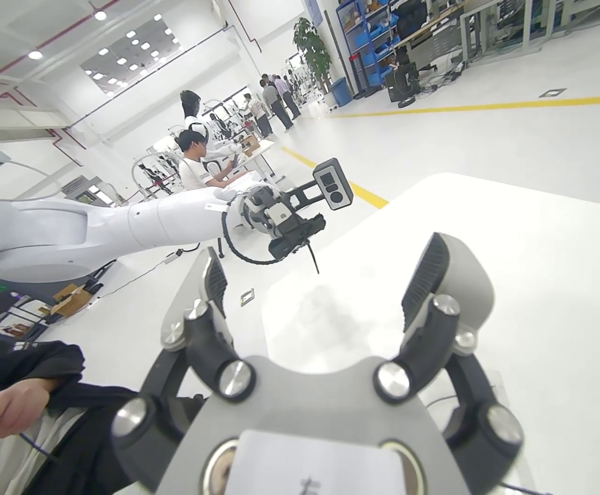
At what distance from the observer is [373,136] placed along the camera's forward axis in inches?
116.65

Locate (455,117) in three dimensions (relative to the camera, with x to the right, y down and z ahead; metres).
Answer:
(1.478, -1.222, 2.243)

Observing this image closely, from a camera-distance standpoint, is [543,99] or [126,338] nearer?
[543,99]

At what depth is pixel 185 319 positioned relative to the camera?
7.7cm

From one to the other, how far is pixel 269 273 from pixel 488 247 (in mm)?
1667

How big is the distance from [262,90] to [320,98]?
1.62m

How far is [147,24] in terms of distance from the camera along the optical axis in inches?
187.38

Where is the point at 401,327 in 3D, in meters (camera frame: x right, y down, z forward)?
(0.135, 0.155, 0.335)

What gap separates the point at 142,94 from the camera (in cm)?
511.4

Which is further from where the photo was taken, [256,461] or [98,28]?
[98,28]

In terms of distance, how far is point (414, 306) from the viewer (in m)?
0.09

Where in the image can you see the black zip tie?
(312, 255)

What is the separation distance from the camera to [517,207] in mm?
401

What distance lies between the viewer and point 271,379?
61 mm

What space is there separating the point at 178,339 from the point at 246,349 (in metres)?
1.54

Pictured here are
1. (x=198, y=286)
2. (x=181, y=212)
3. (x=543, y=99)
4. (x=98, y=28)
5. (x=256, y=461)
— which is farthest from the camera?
(x=98, y=28)

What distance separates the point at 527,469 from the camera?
191 millimetres

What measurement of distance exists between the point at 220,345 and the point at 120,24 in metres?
7.59
